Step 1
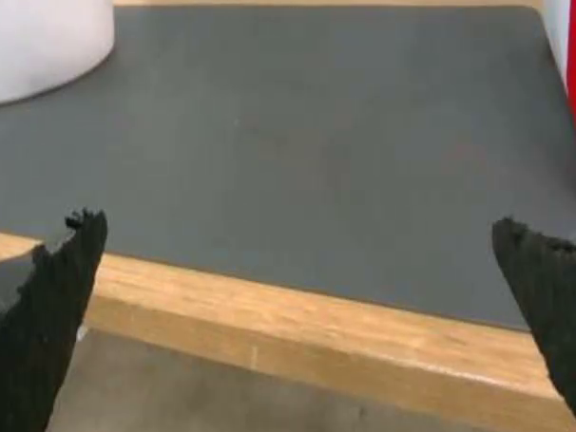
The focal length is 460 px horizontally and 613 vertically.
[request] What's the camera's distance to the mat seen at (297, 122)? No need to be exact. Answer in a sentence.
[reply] The mat seen at (297, 122) appears at a camera distance of 40 centimetres.
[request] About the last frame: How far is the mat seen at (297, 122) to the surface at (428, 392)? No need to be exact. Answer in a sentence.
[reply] The 3D distance between the mat seen at (297, 122) and the surface at (428, 392) comes to 21 centimetres.
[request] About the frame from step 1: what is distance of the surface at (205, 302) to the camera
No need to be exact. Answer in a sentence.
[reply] The camera's distance to the surface at (205, 302) comes out to 26 centimetres.
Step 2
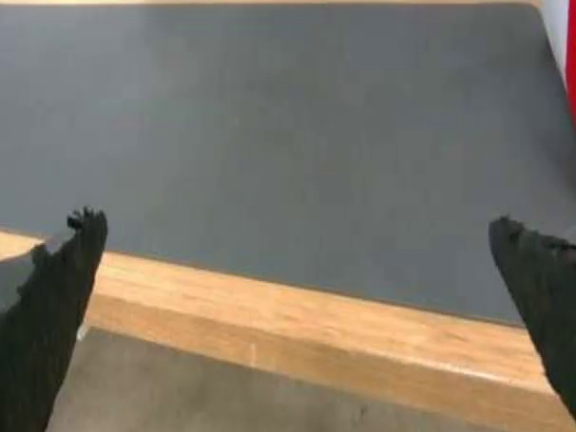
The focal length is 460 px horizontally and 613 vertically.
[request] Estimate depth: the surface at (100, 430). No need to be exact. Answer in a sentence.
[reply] Measured from the camera, the surface at (100, 430) is 112 centimetres away.
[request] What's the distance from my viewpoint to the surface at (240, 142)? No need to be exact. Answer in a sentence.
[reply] In this image, the depth of the surface at (240, 142) is roughly 38 centimetres.
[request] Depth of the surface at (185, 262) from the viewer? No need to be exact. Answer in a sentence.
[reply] The surface at (185, 262) has a depth from the camera of 29 centimetres.
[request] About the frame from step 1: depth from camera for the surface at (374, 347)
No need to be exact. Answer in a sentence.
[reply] The photo places the surface at (374, 347) at a depth of 24 centimetres.
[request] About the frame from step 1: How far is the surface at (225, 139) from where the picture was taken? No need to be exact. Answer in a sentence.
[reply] By my estimate, the surface at (225, 139) is 39 centimetres from the camera.
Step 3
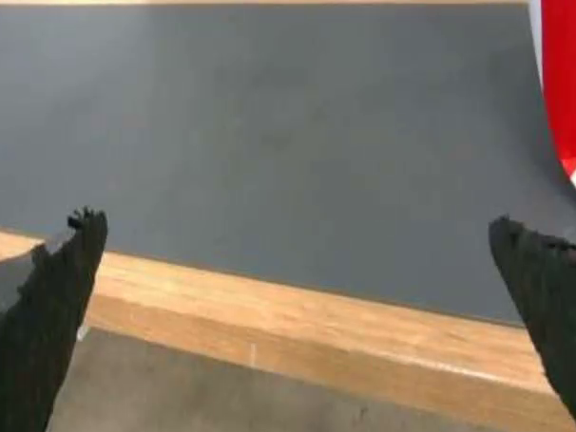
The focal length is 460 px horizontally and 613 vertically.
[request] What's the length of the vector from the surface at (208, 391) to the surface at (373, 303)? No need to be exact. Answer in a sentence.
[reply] distance from the surface at (208, 391) to the surface at (373, 303) is roughly 102 centimetres
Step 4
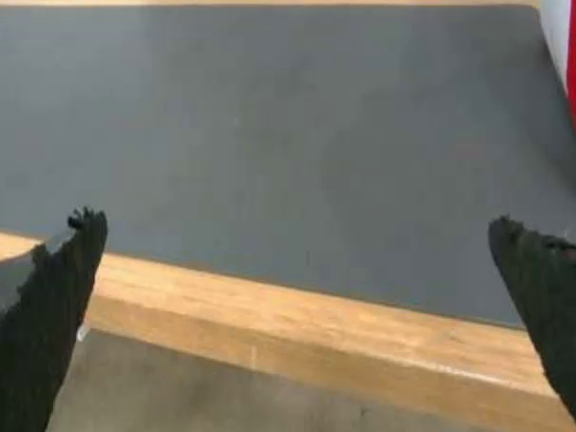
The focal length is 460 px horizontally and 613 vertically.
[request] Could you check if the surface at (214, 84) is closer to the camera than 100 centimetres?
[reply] yes
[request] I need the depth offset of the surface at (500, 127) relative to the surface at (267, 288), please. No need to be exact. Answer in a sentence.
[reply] The surface at (500, 127) is farther from the camera than the surface at (267, 288) by 11 centimetres.
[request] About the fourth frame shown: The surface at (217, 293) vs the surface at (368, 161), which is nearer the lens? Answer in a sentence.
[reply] Of the surface at (217, 293) and the surface at (368, 161), the lower depth value goes to the surface at (217, 293).
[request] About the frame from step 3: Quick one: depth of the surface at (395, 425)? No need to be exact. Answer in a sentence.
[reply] The camera is separated from the surface at (395, 425) by 112 centimetres.
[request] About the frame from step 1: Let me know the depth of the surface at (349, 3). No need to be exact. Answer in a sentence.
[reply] By my estimate, the surface at (349, 3) is 61 centimetres from the camera.
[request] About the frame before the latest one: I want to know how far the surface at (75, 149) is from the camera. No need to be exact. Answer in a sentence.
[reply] Relative to the camera, the surface at (75, 149) sits at a depth of 39 centimetres.
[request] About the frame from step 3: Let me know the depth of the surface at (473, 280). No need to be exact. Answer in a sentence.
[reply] Measured from the camera, the surface at (473, 280) is 26 centimetres away.
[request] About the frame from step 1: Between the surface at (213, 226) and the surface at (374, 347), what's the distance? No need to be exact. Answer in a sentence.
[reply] The surface at (213, 226) and the surface at (374, 347) are 13 centimetres apart.
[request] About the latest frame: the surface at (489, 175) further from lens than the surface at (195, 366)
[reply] no
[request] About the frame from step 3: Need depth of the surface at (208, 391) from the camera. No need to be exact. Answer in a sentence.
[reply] Measured from the camera, the surface at (208, 391) is 120 centimetres away.
